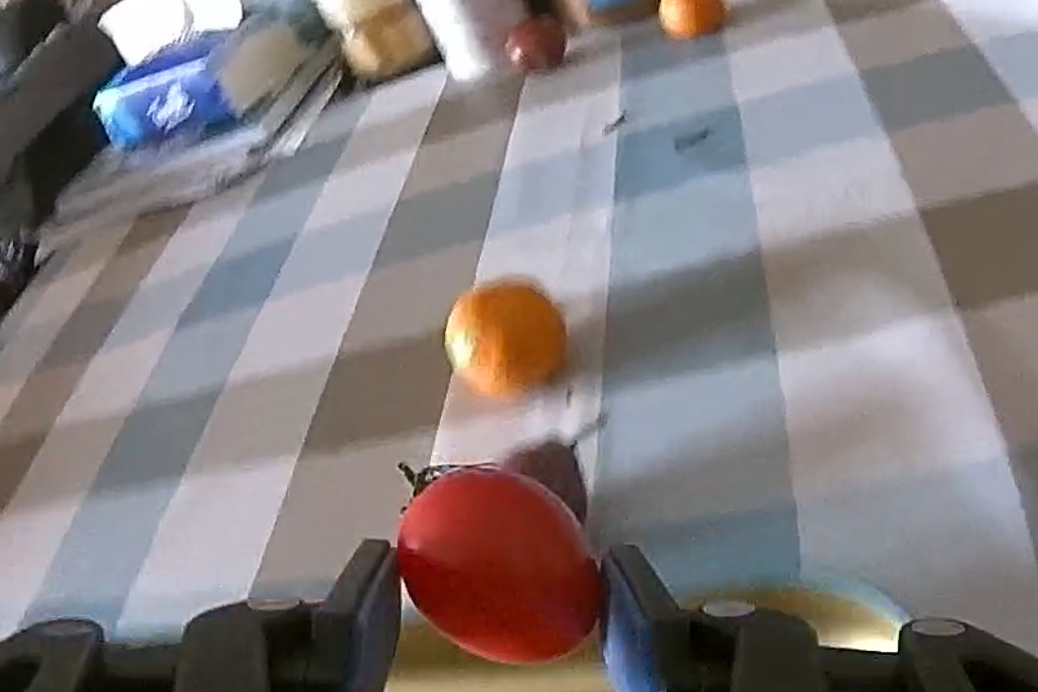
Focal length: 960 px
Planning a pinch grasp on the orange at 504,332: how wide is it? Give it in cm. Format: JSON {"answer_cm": 4.4}
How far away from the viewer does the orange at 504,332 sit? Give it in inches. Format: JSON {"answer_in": 13.5}
